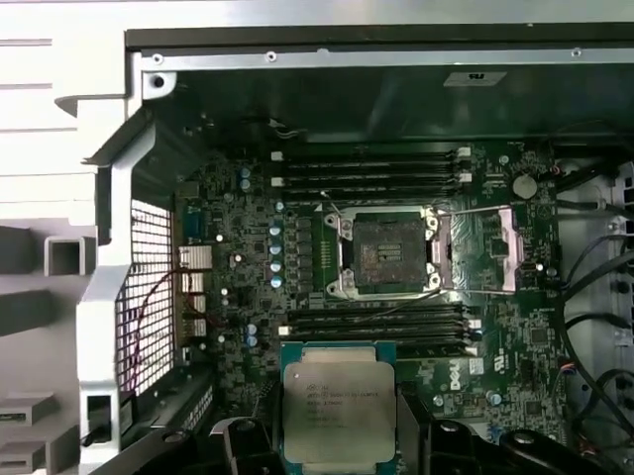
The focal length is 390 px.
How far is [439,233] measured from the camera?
31.6 cm

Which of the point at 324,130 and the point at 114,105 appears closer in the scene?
the point at 114,105

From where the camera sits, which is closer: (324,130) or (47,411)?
(324,130)

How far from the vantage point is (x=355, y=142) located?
32.3 centimetres

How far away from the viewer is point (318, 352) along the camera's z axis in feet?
0.509

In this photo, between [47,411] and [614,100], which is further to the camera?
[47,411]

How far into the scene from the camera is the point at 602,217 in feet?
1.116

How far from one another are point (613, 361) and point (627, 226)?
11.7 cm

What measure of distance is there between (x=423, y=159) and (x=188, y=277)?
0.680 feet

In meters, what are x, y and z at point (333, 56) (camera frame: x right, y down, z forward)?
(0.008, -0.082, 0.173)

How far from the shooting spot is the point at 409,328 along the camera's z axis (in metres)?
0.316

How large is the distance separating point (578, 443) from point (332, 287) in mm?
237

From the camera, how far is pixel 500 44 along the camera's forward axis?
0.175m

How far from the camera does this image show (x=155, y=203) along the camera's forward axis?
25.0 centimetres

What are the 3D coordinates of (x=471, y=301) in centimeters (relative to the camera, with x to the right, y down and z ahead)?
(12.7, 4.8, 32.1)

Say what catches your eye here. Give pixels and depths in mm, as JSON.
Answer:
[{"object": "cpu", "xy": [338, 404], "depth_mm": 149}, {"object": "open socket", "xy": [389, 252], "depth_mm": 319}]

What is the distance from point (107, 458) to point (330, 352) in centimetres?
10.4

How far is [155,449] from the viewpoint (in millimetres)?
96
